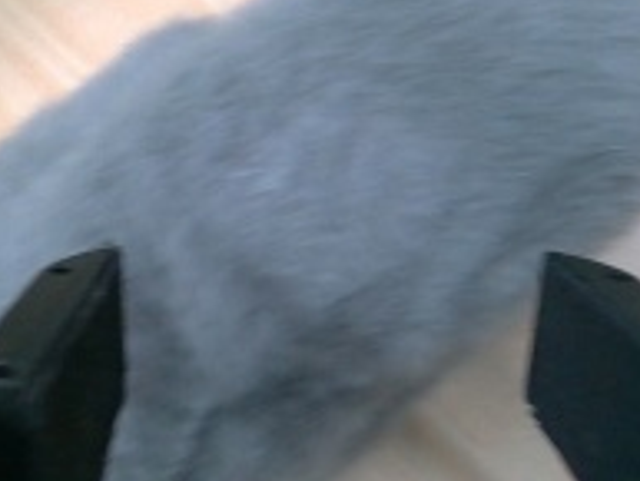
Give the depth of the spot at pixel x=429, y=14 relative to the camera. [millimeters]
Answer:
It's roughly 120 millimeters from the lens.
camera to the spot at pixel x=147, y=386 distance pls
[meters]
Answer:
0.118 meters or so.
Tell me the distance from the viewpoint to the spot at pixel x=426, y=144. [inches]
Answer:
5.2 inches or so.
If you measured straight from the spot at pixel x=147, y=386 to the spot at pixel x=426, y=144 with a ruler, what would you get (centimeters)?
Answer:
I get 6.5 centimeters.
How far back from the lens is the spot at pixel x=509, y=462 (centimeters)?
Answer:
The camera is 16.1 centimeters from the spot at pixel x=509, y=462.
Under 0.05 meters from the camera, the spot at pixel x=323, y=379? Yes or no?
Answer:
no
